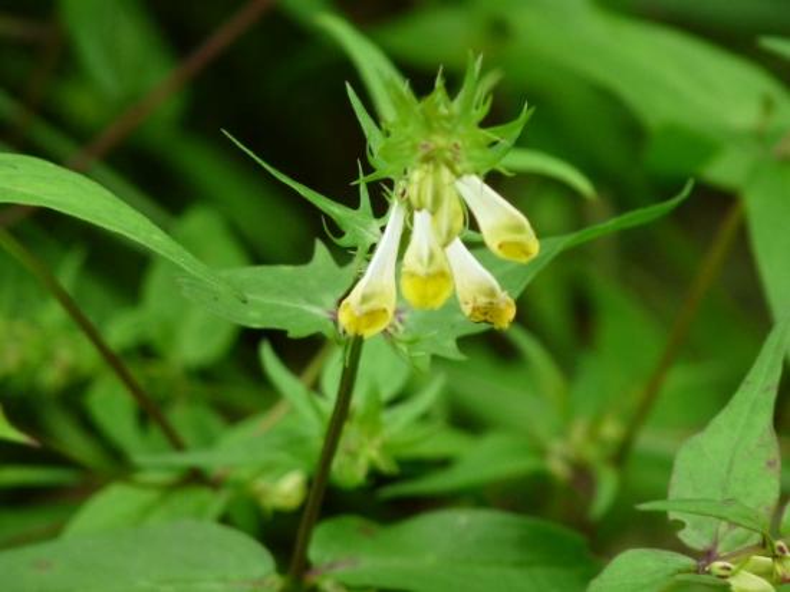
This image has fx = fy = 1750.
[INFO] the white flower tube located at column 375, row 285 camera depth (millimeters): 176
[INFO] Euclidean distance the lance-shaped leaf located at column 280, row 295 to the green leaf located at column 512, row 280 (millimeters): 27
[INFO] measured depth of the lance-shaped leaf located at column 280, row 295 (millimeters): 194
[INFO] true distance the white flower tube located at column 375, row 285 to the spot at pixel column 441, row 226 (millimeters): 10
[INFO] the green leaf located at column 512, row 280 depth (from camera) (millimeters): 202
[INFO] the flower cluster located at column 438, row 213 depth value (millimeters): 173
